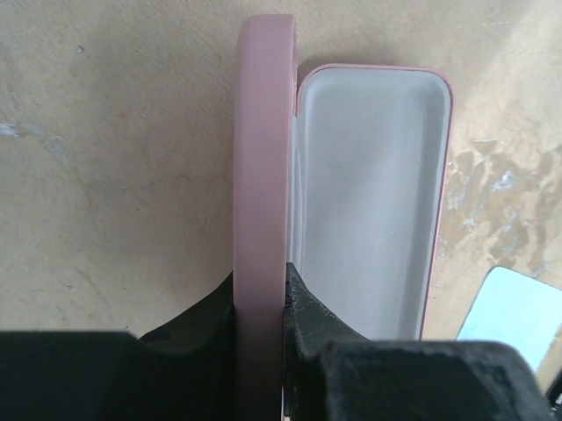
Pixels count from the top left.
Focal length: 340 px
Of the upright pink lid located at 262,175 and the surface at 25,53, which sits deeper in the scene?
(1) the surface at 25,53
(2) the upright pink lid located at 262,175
1
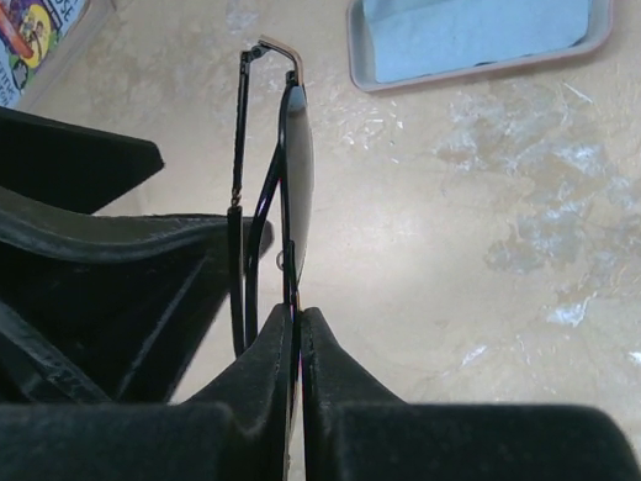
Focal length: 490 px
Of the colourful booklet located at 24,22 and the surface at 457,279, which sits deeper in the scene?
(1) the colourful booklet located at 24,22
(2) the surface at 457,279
1
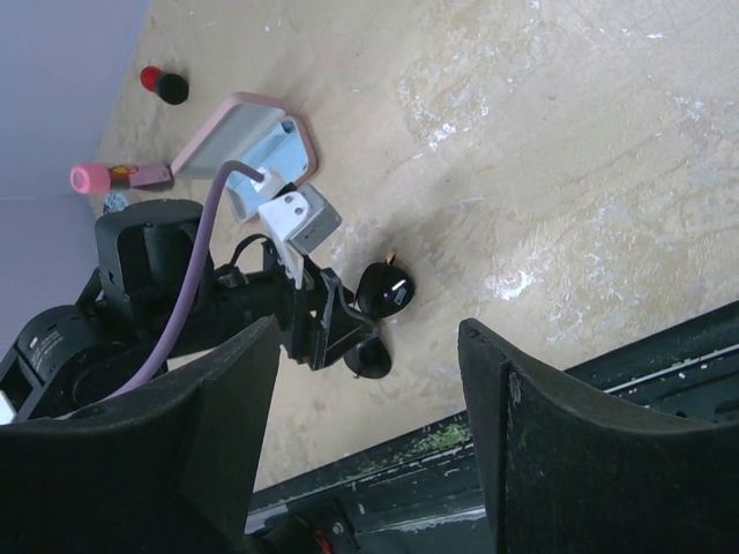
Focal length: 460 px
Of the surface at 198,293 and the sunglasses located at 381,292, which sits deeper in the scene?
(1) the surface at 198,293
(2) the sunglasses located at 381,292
2
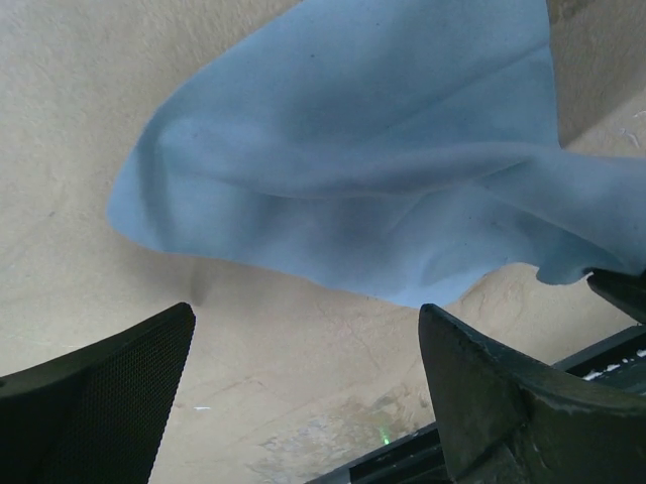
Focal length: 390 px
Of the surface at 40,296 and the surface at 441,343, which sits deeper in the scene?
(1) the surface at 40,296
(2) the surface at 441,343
1
